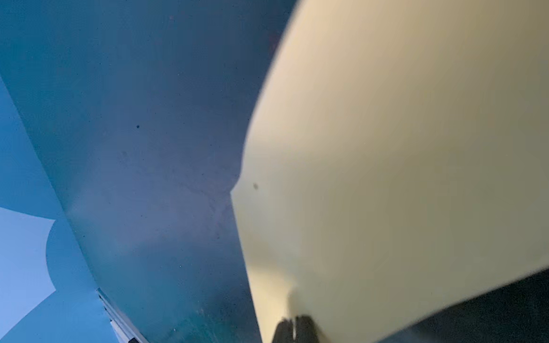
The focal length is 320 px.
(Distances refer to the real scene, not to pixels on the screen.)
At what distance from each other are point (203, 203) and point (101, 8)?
0.100 metres

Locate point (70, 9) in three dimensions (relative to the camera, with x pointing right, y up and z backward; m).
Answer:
(-0.119, 0.089, -0.185)

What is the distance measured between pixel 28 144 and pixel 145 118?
585 mm

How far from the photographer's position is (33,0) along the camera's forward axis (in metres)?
0.239

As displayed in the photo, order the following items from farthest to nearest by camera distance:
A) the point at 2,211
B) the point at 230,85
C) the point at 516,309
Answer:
the point at 2,211
the point at 230,85
the point at 516,309

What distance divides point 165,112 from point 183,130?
1.4cm

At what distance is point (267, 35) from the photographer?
8.1 centimetres

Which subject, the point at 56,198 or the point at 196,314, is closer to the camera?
the point at 196,314

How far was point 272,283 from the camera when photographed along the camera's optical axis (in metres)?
0.125

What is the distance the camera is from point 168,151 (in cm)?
15.7

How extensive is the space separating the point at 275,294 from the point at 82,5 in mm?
169

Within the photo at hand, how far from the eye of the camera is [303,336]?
3.38 inches

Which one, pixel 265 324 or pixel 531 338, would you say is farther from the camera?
pixel 265 324

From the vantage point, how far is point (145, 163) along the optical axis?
0.189 meters

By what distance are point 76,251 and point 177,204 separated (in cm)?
61.3

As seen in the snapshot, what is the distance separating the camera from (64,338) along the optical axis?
0.661m

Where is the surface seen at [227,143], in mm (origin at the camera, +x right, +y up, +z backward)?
(-17, 10, -115)

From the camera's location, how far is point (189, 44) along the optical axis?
4.33 inches

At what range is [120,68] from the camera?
163mm

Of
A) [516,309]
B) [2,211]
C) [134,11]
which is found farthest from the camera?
[2,211]

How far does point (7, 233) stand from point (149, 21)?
65.8 centimetres

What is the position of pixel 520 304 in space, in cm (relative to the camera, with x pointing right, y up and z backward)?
(4.7, -2.4, -6.0)

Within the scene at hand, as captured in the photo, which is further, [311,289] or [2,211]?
[2,211]
